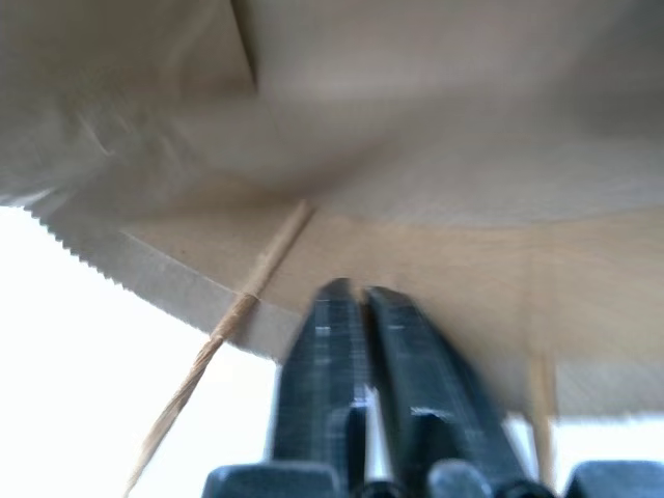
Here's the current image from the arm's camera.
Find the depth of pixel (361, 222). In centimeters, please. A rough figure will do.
About 14 cm from the camera.
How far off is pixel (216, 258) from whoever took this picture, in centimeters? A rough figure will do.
It's about 13 cm away.
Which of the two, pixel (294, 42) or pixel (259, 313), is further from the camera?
Pixel (294, 42) is further away.
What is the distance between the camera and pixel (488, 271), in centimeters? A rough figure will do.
Maybe 12 cm.
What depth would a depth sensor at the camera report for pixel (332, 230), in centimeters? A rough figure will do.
14 cm from the camera.
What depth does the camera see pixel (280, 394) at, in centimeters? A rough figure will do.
The depth is 6 cm.
